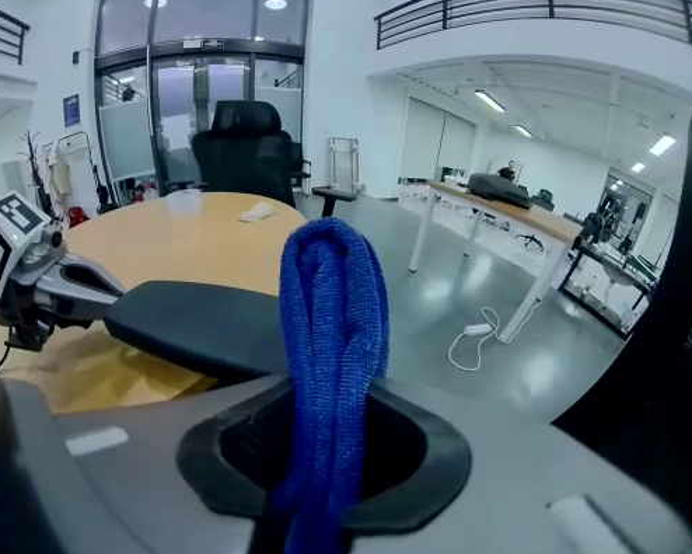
Identify whichever of the spot at (472, 114) and the spot at (273, 314) lies farther from the camera. Use a full sentence.
Depth comparison of the spot at (472, 114) and the spot at (273, 314): the farther is the spot at (472, 114).
Find the real distance, not the image one, between the spot at (472, 114) and the spot at (405, 77). Use a full sentence.
The Euclidean distance from the spot at (472, 114) to the spot at (405, 77) measures 8.6ft.
How far back from the lens is the spot at (448, 114)? Use a full sentence.
Along the camera's viewing axis, the spot at (448, 114) is 14.6ft out.
